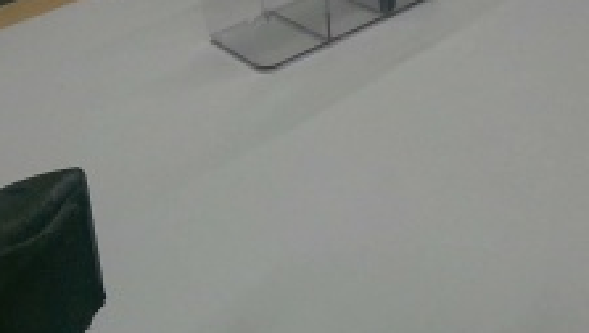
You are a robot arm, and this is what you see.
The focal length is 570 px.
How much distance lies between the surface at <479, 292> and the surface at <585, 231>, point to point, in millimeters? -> 46 mm.
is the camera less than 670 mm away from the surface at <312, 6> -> Yes.
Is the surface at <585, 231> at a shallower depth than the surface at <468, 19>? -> Yes.
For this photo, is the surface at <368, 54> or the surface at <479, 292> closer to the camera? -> The surface at <479, 292>.
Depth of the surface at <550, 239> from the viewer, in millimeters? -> 185 mm.
